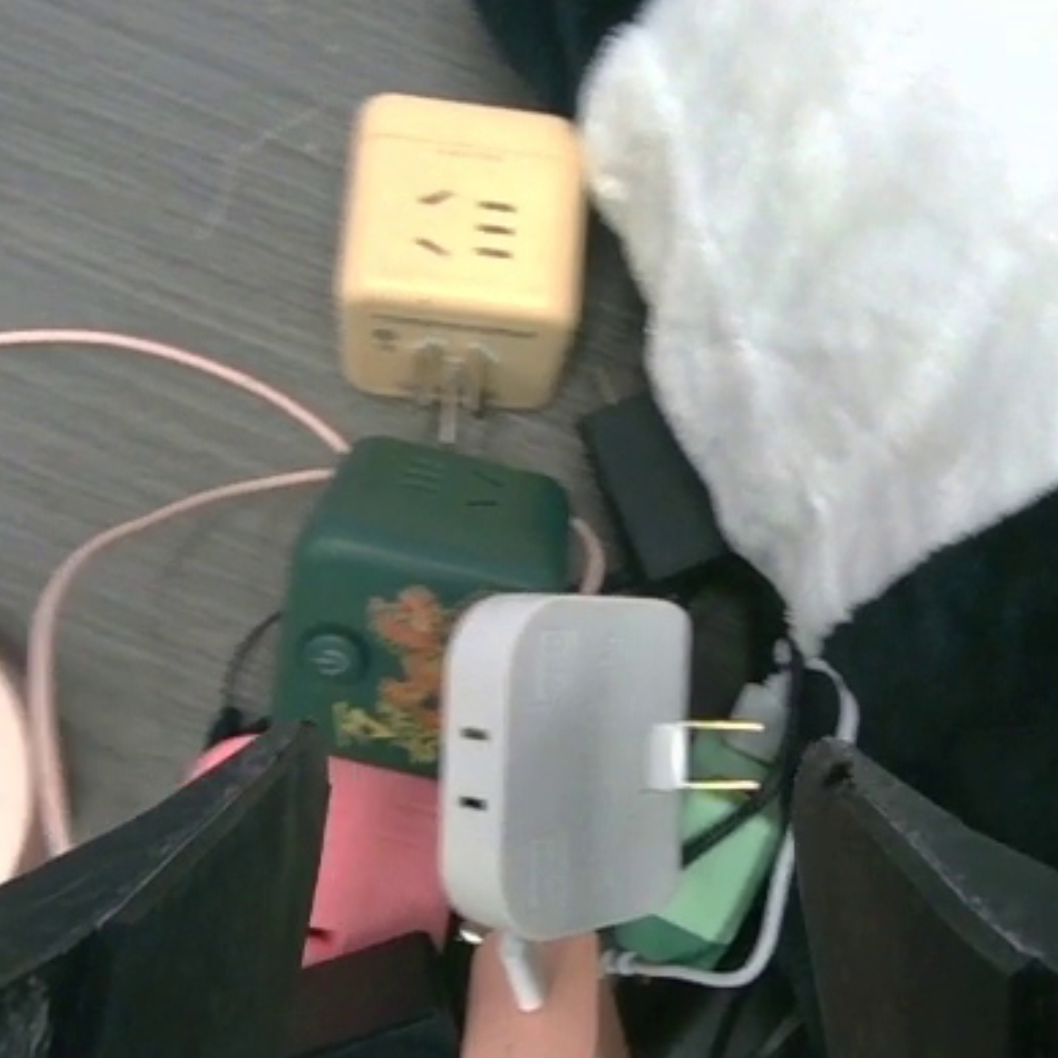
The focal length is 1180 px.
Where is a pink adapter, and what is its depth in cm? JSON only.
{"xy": [379, 898], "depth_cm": 26.9}
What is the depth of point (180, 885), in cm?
9.7
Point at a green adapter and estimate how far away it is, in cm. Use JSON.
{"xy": [436, 526], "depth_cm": 24.5}
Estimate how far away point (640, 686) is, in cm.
23.5
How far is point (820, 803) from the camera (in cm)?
13.4
